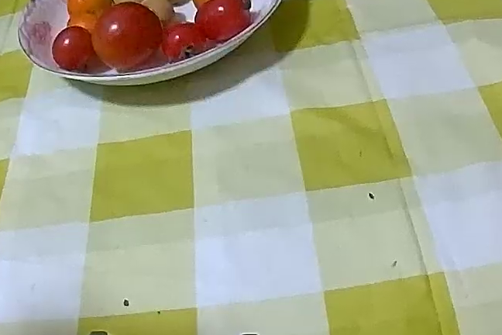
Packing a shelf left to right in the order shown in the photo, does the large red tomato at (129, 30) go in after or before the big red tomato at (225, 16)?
before
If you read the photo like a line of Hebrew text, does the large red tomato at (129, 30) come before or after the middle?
after
